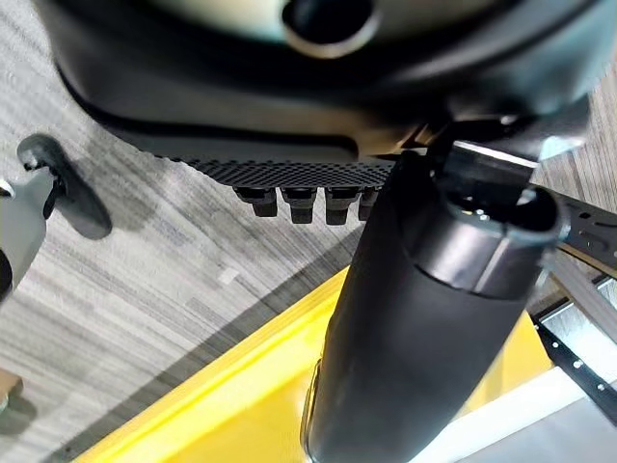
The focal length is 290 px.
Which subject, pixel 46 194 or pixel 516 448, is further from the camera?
pixel 516 448

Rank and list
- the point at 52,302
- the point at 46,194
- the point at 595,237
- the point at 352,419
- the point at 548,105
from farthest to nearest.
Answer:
the point at 52,302 > the point at 46,194 > the point at 595,237 > the point at 352,419 > the point at 548,105

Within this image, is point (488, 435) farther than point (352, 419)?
Yes

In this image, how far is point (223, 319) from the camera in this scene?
61.4 centimetres

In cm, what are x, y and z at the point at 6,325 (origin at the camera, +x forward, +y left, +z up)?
(56.6, 63.0, -16.6)

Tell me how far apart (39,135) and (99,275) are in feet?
0.81

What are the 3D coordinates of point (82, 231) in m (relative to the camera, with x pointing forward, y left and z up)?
(0.498, 0.412, 0.017)

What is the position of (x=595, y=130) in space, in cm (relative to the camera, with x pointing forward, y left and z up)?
(49.9, -46.7, 19.2)

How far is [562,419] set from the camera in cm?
60.4

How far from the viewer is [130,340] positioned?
61.0 centimetres

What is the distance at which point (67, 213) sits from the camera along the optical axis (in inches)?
18.89

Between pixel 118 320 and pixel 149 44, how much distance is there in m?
0.70

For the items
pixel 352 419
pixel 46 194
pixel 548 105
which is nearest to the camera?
pixel 548 105

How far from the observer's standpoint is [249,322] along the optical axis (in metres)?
0.62

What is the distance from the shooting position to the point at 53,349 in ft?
1.97

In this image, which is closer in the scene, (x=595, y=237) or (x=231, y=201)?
(x=595, y=237)

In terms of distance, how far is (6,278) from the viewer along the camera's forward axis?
0.919ft

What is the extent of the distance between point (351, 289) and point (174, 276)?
0.58m

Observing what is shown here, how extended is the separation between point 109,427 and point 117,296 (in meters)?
0.41

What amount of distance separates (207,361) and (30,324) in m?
0.35

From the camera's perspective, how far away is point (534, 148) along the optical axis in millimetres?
42

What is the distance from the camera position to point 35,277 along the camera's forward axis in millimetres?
532

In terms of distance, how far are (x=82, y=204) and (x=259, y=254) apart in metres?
0.29
